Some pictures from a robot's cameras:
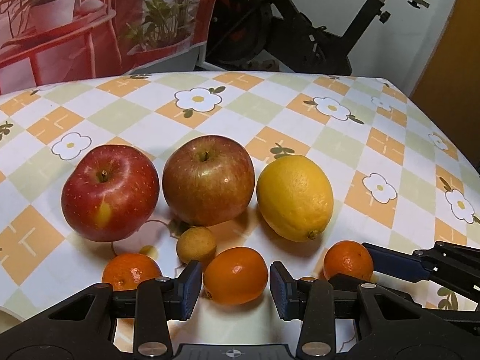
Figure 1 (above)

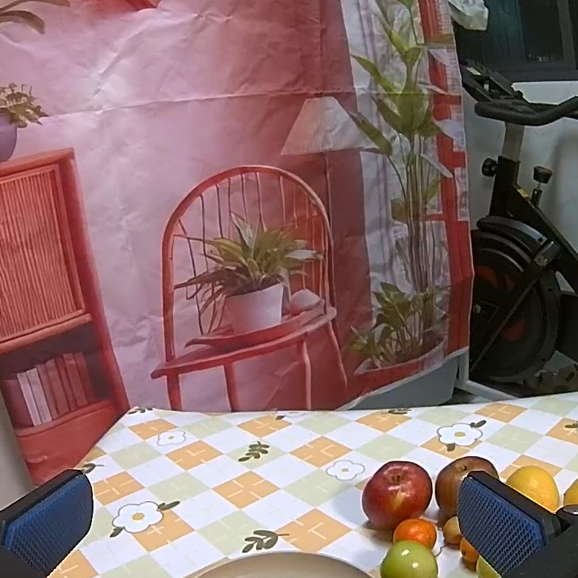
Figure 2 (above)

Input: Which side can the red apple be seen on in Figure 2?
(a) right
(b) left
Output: (a)
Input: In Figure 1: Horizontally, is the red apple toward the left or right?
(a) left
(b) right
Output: (a)
